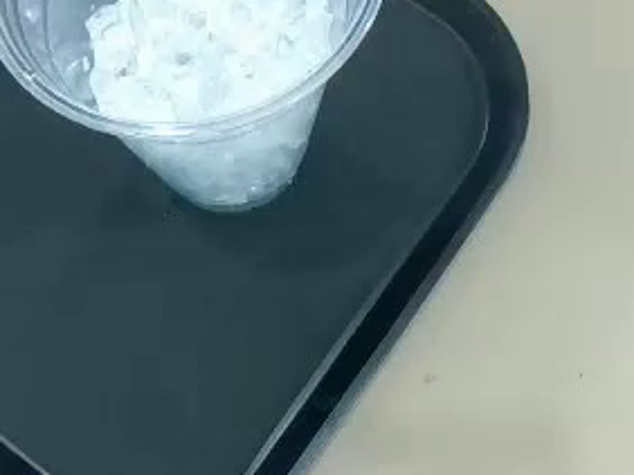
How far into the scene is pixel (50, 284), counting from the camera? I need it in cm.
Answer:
approximately 32.0 cm
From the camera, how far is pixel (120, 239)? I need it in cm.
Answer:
approximately 32.3 cm
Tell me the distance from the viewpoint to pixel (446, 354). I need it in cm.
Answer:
approximately 30.3 cm
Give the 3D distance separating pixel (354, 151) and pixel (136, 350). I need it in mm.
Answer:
approximately 116 mm
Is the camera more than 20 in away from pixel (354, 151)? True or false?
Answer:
false
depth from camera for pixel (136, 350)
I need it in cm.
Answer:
approximately 31.3 cm
